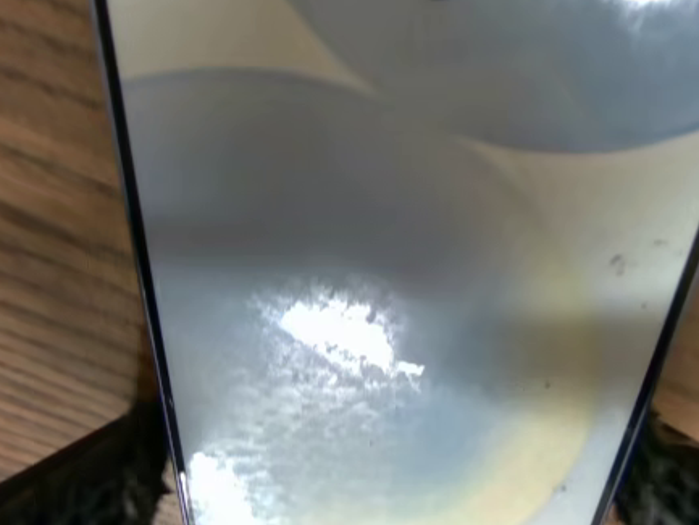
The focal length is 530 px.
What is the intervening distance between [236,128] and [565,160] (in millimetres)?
39

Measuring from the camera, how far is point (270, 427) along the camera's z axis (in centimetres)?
8.5

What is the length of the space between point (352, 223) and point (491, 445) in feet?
0.14

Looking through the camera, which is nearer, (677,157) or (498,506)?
(677,157)

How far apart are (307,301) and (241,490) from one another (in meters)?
0.04

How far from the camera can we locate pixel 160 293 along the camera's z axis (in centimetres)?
7.5

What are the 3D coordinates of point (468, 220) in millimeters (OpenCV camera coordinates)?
(15, -5, 65)

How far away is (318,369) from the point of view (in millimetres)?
79

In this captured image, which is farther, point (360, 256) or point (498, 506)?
point (498, 506)

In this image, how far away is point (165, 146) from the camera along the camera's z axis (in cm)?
6.5

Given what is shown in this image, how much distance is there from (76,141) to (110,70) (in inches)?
0.70

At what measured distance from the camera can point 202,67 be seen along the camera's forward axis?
0.06 m

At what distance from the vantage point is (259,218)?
6.8cm

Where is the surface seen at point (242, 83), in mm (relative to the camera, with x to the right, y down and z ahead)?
(-12, -20, 60)

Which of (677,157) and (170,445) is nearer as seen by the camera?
(677,157)

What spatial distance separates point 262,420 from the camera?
0.09 metres

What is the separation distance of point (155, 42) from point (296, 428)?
5.8 centimetres

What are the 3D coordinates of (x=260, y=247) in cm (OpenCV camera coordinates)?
(-1.1, -0.2, 7.0)

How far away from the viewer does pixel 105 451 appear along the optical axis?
8.3cm

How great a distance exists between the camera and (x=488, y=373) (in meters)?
0.08
